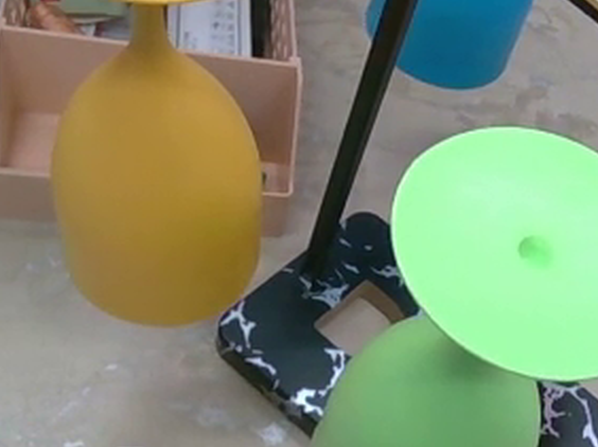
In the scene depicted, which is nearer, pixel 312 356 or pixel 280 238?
pixel 312 356

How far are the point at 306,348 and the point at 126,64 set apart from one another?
0.233m

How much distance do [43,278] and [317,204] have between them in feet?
0.579

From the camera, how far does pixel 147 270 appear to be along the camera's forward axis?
0.312 m

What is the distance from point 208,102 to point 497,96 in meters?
0.417

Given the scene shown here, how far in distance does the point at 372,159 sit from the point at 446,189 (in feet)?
1.303

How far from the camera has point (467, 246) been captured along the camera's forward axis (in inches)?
7.73

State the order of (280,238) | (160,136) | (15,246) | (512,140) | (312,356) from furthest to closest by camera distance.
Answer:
1. (280,238)
2. (15,246)
3. (312,356)
4. (160,136)
5. (512,140)

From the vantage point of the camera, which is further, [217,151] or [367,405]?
[217,151]

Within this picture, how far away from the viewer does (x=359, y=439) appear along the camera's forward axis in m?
0.271

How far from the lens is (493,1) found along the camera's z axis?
1.363 ft

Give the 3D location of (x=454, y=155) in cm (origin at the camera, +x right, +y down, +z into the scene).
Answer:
(4.0, -1.7, 21.1)

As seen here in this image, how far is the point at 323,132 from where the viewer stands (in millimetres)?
608

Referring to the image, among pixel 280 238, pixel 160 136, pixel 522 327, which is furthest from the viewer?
pixel 280 238

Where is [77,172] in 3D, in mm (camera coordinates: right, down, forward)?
(-74, -16, 301)

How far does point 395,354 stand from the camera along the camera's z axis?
263 millimetres

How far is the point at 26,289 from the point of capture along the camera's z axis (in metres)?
0.493

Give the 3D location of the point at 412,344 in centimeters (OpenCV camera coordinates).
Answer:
(3.6, 3.8, 25.9)

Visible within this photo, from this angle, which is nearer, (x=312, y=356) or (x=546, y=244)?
(x=546, y=244)

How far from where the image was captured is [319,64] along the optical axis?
0.650 meters

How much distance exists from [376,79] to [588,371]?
0.221 meters

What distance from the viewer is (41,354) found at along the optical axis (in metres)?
0.469
